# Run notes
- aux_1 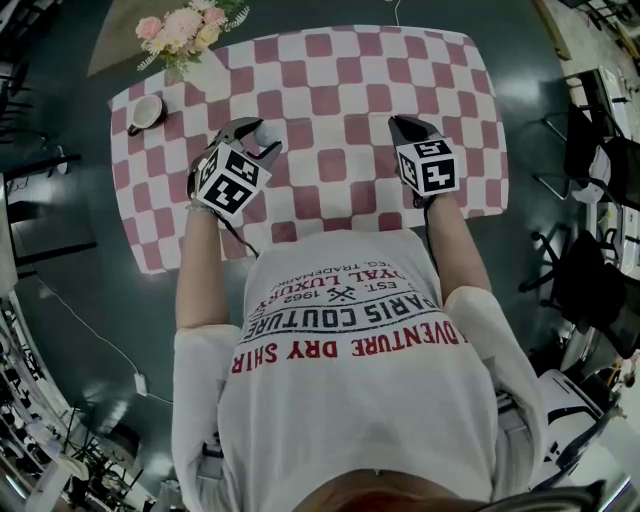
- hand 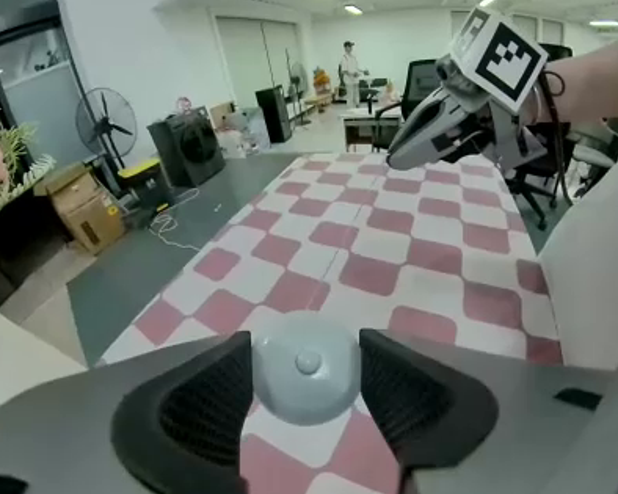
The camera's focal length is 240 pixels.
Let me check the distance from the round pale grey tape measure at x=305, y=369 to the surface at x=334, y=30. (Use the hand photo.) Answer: 709 centimeters
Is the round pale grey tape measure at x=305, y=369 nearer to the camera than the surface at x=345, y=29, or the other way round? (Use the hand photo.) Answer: the round pale grey tape measure at x=305, y=369
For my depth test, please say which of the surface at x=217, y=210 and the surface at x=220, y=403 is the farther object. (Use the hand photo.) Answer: the surface at x=217, y=210
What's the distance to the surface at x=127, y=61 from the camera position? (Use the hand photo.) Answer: 187 centimeters
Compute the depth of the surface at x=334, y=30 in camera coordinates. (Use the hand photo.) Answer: 452 centimeters
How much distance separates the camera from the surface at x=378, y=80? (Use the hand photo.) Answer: 487 centimeters
